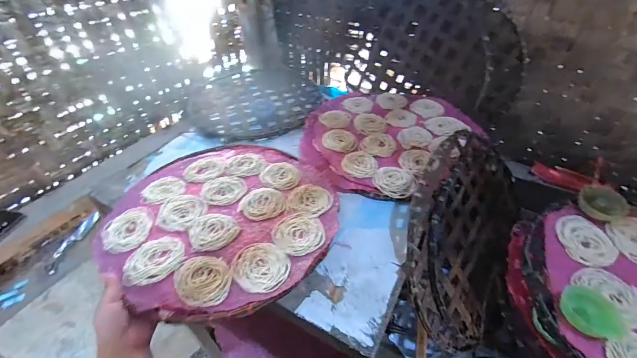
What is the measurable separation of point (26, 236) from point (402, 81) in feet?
3.192

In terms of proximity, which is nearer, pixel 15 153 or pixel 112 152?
pixel 15 153

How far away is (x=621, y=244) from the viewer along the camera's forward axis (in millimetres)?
452

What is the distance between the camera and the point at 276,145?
689mm

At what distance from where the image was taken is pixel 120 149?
86.0 centimetres

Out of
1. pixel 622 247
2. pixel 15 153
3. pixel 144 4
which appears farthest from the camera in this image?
pixel 144 4

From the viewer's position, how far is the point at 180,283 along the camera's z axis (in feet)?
1.383

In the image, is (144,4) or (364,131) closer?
(364,131)

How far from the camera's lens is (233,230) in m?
0.501

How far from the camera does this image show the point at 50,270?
2.306 feet

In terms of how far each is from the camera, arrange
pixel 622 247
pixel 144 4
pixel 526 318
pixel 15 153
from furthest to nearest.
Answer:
1. pixel 144 4
2. pixel 15 153
3. pixel 622 247
4. pixel 526 318

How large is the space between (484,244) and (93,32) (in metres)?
0.993

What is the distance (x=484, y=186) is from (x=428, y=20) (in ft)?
1.449

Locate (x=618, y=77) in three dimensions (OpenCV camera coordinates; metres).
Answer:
(0.636, -0.215, 0.651)

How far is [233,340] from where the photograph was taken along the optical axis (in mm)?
641

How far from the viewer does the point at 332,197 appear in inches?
22.37

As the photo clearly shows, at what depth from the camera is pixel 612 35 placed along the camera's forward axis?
606 mm

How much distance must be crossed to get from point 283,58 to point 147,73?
0.466m

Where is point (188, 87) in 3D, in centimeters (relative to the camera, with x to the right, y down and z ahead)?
(-39.6, -27.9, 93.5)

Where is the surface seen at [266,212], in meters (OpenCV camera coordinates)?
(-0.090, 0.058, 0.534)

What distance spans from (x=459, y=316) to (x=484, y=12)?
0.630m

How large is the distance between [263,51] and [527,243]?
97.8cm

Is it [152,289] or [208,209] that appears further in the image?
[208,209]
